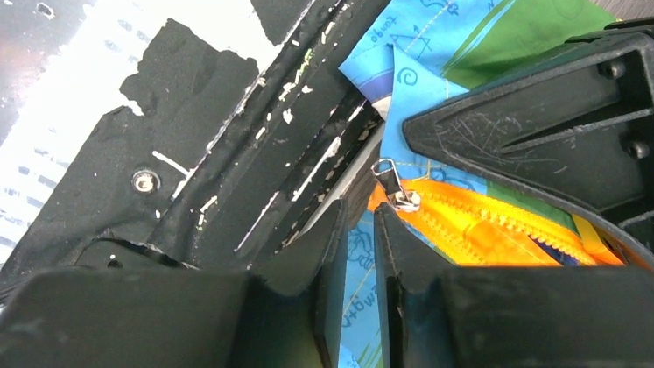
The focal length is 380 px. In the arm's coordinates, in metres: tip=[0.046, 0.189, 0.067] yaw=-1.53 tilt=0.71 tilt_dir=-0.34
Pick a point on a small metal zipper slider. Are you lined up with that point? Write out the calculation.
Small metal zipper slider: at (403, 199)
Going straight down, the gripper lands at: (327, 173)
Offset right in the picture ≈ 0.019 m
Offset up in the picture ≈ 0.002 m
Picture right, in the arm's axes = (cos(yaw), sin(yaw)) = (cos(-1.53), sin(-1.53)) = (0.041, -0.999)
Picture up, in the arm's axes = (-sin(yaw), cos(yaw)) = (0.999, 0.041)
Move = offset right × picture right + offset up × picture up = 0.019 × (0.041, -0.999) + 0.002 × (0.999, 0.041) = (0.003, -0.019) m
New position = tip + move = (0.046, 0.189) + (0.003, -0.019) = (0.049, 0.170) m
Length of the move = √(0.003² + (-0.019)²) = 0.019 m
Lined up (within 0.02 m)? 0.019 < 0.02, so yes
